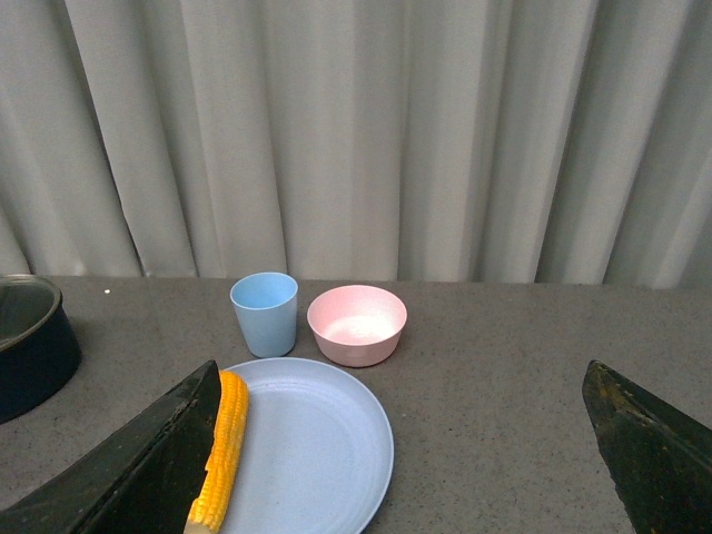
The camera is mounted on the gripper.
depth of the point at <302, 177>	0.616 m
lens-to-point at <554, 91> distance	0.547 m
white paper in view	false
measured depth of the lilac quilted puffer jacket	not visible
